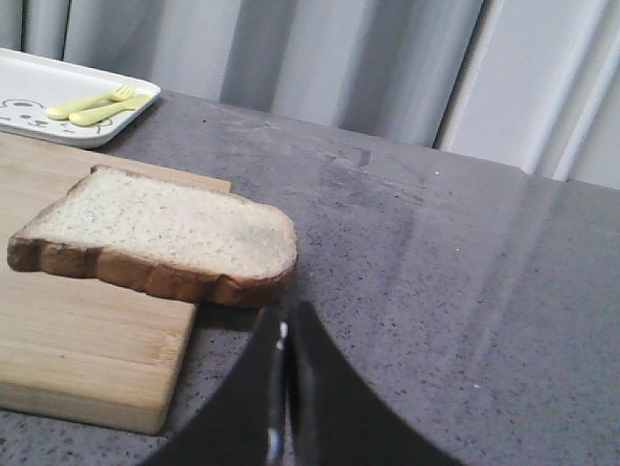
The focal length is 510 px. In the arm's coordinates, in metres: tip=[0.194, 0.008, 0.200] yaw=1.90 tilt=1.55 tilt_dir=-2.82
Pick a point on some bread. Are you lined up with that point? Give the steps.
Bread: at (167, 240)
Going straight down, the gripper lands: below the image
Offset right in the image ~ -0.056 m
Offset up in the image ~ 0.149 m
Image right, in the arm's axes = (cos(yaw), sin(yaw)) = (cos(1.90), sin(1.90)) = (-0.323, 0.946)
Image up, in the arm's axes = (-sin(yaw), cos(yaw)) = (-0.946, -0.323)
Move = offset right * image right + offset up * image up = -0.056 * (-0.323, 0.946) + 0.149 * (-0.946, -0.323) = (-0.123, -0.101) m
Goal = tip + move = (0.194, 0.008) + (-0.123, -0.101) = (0.071, -0.093) m
Distance to move = sqrt((-0.123)**2 + (-0.101)**2) = 0.159 m
Lined up (within 0.02 m)? 0.159 >= 0.02, so no
